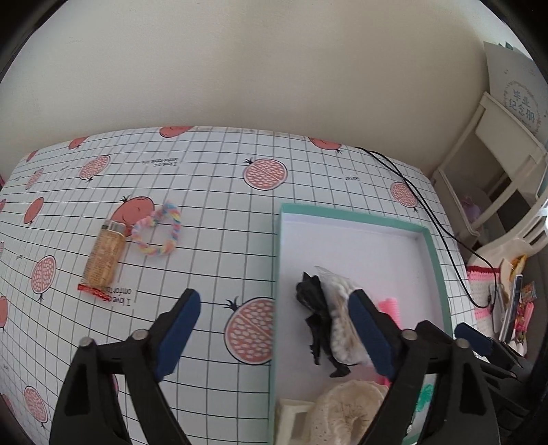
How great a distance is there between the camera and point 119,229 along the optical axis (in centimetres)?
19.6

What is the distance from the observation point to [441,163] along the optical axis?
420 mm

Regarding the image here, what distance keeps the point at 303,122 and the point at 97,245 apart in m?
0.430

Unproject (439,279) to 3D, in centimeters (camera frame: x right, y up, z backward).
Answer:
(23.2, -6.2, -22.2)

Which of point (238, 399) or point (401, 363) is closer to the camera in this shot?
point (401, 363)

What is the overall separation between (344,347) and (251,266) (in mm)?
127

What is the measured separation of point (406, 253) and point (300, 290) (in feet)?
0.596

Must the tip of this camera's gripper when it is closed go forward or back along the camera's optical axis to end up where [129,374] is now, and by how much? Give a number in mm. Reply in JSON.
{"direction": "back", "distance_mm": 86}

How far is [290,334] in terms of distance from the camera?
0.629ft

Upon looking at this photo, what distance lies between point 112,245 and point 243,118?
0.353m

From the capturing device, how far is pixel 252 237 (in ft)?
0.808

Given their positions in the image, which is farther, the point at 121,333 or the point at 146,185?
the point at 146,185

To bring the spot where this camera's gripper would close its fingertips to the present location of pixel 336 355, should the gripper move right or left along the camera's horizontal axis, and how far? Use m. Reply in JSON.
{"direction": "right", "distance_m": 0.053}

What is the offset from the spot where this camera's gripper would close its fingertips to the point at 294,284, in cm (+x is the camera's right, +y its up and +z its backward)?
(2.3, -1.8, -8.8)

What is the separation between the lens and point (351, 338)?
0.492 ft

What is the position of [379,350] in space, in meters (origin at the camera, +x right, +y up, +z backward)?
(0.045, -0.049, -0.071)

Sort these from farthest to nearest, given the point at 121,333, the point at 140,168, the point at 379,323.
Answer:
the point at 140,168
the point at 121,333
the point at 379,323

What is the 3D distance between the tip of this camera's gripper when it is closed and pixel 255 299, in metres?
0.086

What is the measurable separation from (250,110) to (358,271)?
0.367m

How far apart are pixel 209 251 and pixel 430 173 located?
60.6cm

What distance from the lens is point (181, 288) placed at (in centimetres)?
20.2

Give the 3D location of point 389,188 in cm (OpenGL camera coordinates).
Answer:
(21.3, 8.7, -33.7)

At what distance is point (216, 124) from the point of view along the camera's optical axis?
15.92 inches

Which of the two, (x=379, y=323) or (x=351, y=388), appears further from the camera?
(x=351, y=388)

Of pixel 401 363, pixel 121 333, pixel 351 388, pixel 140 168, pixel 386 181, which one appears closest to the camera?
pixel 401 363

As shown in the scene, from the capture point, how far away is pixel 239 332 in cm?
18.9

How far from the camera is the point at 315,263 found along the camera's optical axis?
0.234 metres
